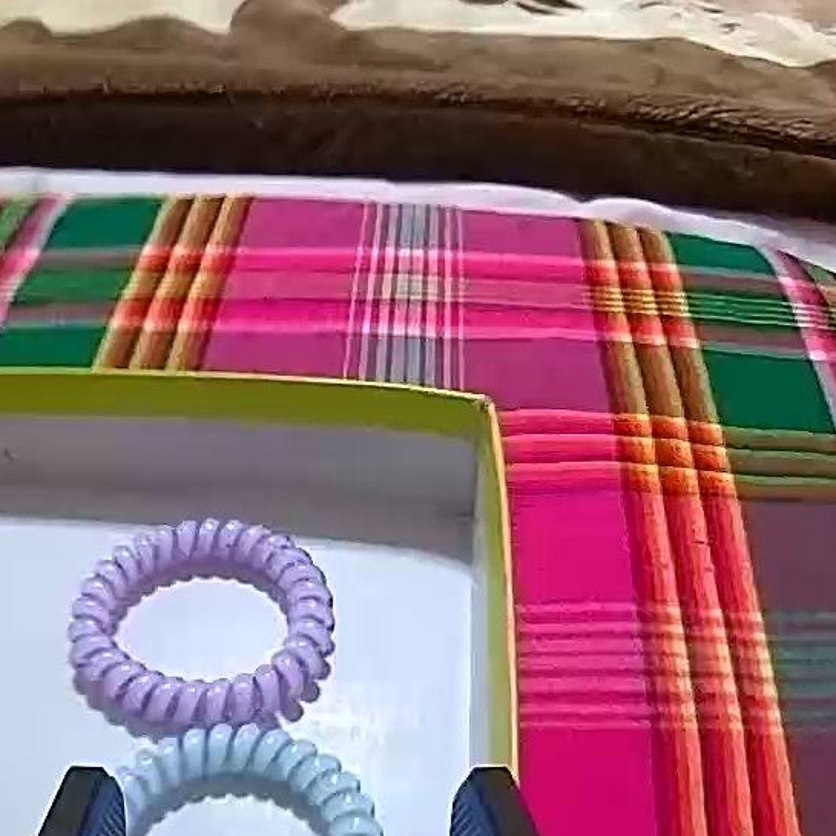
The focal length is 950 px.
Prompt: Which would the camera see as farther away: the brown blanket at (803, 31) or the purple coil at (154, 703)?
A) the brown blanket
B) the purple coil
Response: A)

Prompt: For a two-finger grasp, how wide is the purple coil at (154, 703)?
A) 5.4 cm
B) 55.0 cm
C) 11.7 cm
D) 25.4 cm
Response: A)

